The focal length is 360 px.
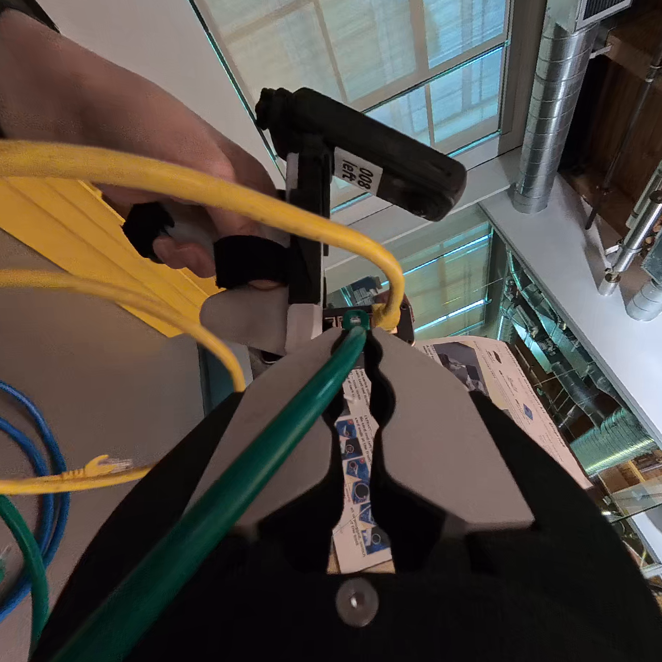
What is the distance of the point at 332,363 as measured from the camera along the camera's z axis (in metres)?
0.094

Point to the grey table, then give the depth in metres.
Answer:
(96,364), 0.407 metres

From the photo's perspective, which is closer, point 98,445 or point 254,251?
point 254,251

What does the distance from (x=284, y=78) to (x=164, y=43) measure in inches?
29.57

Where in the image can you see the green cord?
[285,443]

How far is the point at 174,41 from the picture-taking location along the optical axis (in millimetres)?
2350

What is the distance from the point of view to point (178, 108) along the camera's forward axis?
18.4cm

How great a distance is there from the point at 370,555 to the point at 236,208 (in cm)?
43.9

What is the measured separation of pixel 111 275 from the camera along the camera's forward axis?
44.1 centimetres

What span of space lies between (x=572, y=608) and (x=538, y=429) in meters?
0.591

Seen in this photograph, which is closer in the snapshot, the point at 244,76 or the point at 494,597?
the point at 494,597

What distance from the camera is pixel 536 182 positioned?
9.810ft

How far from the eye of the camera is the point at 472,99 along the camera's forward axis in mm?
3147

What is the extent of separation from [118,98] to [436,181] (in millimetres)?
159

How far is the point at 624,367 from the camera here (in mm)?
2392

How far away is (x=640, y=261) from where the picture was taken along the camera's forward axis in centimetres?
272.9

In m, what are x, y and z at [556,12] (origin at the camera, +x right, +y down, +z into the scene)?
(1.309, -1.815, 2.069)

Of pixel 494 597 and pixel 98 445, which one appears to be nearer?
pixel 494 597

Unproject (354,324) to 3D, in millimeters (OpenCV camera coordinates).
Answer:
(10, -2, 136)
